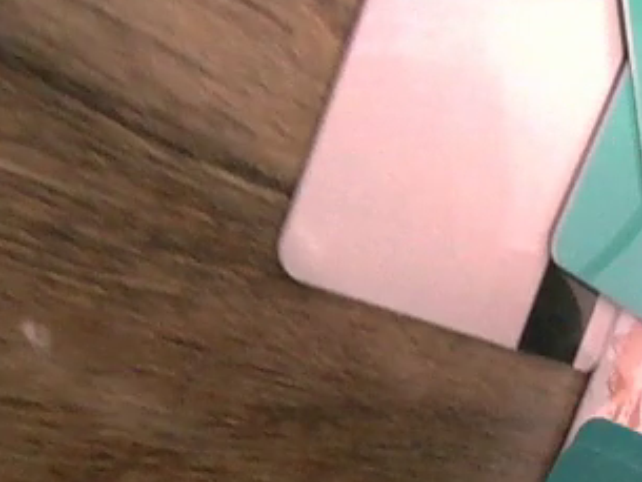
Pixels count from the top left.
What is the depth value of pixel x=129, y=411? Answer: It's about 6.9 cm away.
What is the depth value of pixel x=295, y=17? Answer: It's about 7.0 cm away.
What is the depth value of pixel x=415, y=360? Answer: It's about 8.6 cm away.
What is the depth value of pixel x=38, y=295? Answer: It's about 6.3 cm away.
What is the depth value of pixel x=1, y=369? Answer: It's about 6.3 cm away.
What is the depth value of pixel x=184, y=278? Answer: It's about 6.9 cm away.
